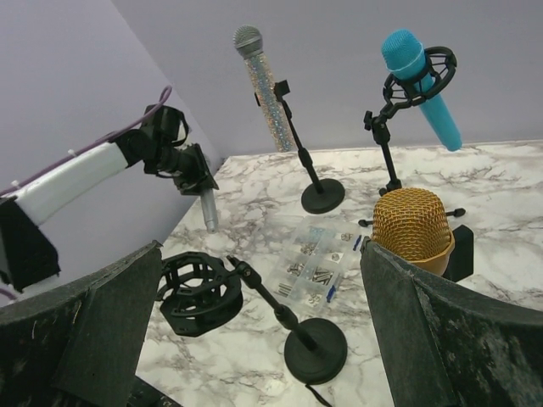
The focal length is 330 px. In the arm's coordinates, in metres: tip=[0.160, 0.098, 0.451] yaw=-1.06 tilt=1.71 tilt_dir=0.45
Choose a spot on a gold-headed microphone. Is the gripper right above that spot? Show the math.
Gold-headed microphone: pixel (411, 228)
Where the gripper would land: below the image
Offset right in the image ≈ 0.069 m
Offset up in the image ≈ 0.033 m
Image right, in the arm's axes = (cos(yaw), sin(yaw)) = (cos(-1.06), sin(-1.06)) = (0.489, -0.872)
Image up, in the arm's axes = (-sin(yaw), cos(yaw)) = (0.872, 0.489)
Move = offset right * image right + offset up * image up = 0.069 * (0.489, -0.872) + 0.033 * (0.872, 0.489) = (0.063, -0.044) m
New position = tip + move = (0.160, 0.098) + (0.063, -0.044) = (0.223, 0.054) m
Length of the move = sqrt(0.063^2 + (-0.044)^2) = 0.077 m
Lined up (within 0.02 m)? 0.077 >= 0.02, so no
